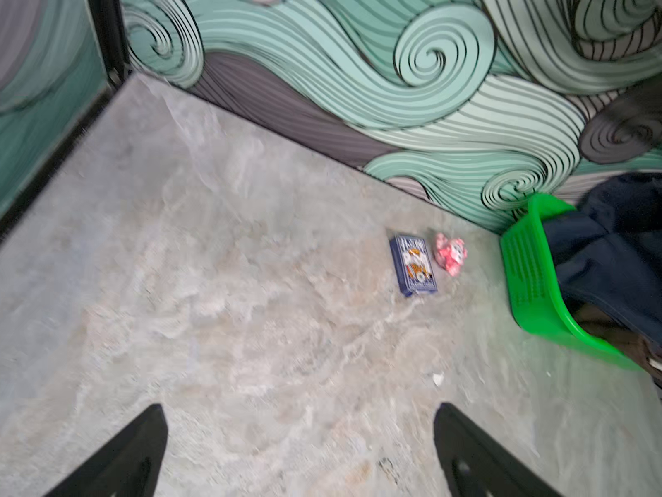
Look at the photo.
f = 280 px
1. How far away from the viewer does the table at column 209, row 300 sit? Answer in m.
approximately 0.322 meters
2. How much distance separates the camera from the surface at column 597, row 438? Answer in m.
approximately 0.515 meters
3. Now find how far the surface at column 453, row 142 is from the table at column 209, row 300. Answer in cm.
approximately 46.6 centimeters
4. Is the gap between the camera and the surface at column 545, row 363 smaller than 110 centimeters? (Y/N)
Y
